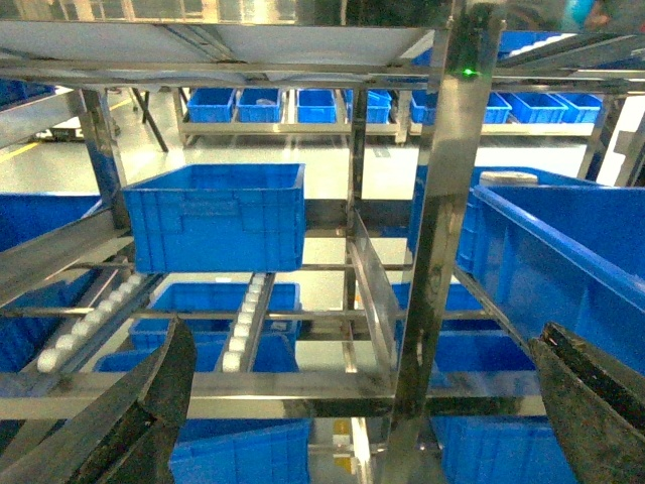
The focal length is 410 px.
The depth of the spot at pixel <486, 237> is 0.685 m.
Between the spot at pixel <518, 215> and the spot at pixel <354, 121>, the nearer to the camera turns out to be the spot at pixel <518, 215>.
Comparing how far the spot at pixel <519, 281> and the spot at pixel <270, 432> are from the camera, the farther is the spot at pixel <270, 432>.
